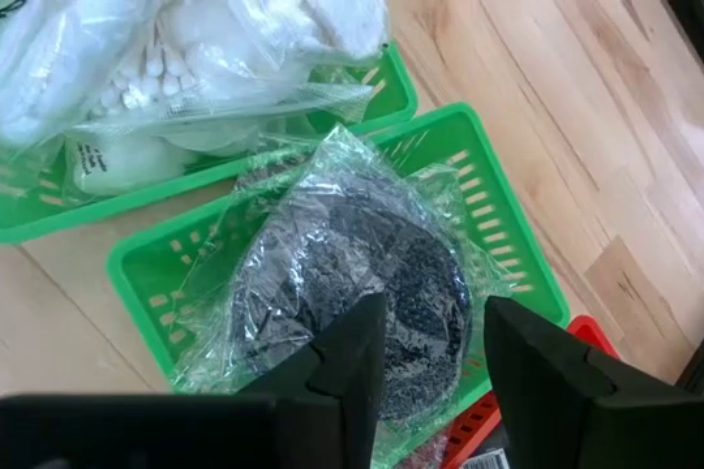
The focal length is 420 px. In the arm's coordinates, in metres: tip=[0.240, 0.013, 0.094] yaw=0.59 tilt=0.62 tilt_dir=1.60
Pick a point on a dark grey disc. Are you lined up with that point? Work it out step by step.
Dark grey disc: pixel (356, 272)
Going straight down, the gripper lands at: (337, 306)
Error right in the picture ≈ -0.010 m, ignoring height (the point only appears right of the landing spot because of the viewpoint)
Error up in the picture ≈ 0.012 m
Picture right, in the arm's axes = (cos(yaw), sin(yaw)) = (cos(0.59), sin(0.59)) = (0.831, 0.556)
Picture up, in the arm's axes = (-sin(yaw), cos(yaw)) = (-0.556, 0.831)
Move = error right · picture right + error up · picture up = -0.010 · (0.831, 0.556) + 0.012 · (-0.556, 0.831) = (-0.015, 0.004) m
Target = tip + move = (0.240, 0.013) + (-0.015, 0.004) = (0.225, 0.017) m
Length of the move = √((-0.015)² + 0.004²) = 0.016 m
Lined up (within 0.02 m)? 0.016 < 0.02, so yes
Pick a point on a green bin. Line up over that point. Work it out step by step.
Green bin: pixel (149, 282)
Going straight down, the gripper lands at: (337, 306)
Error right in the picture ≈ -0.075 m
Error up in the picture ≈ 0.008 m
Picture right, in the arm's axes = (cos(yaw), sin(yaw)) = (cos(0.59), sin(0.59)) = (0.831, 0.556)
Picture up, in the arm's axes = (-sin(yaw), cos(yaw)) = (-0.556, 0.831)
Move = error right · picture right + error up · picture up = -0.075 · (0.831, 0.556) + 0.008 · (-0.556, 0.831) = (-0.067, -0.035) m
Target = tip + move = (0.240, 0.013) + (-0.067, -0.035) = (0.173, -0.022) m
Length of the move = √((-0.067)² + (-0.035)²) = 0.076 m
Lined up to begin with (within 0.02 m)? 0.076 ≥ 0.02, so no
